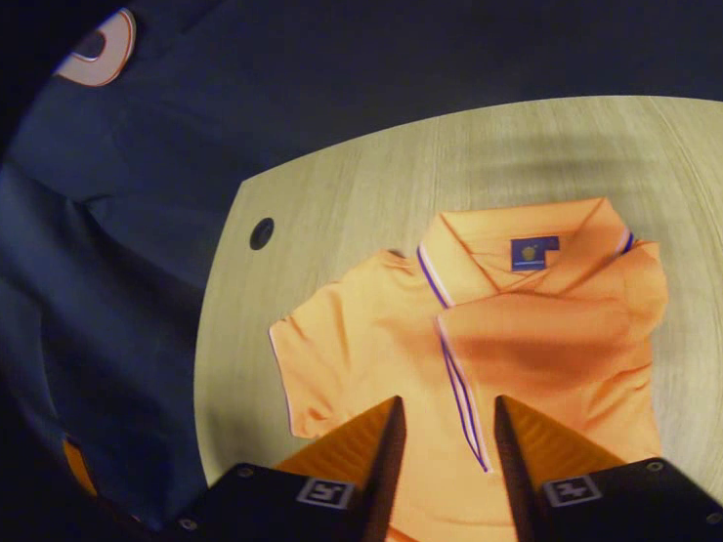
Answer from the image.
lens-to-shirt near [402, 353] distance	26 centimeters.
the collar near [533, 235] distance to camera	23 centimeters.
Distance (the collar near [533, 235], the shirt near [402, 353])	16 centimeters.
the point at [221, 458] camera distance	38 centimeters.
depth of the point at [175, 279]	63 centimeters.
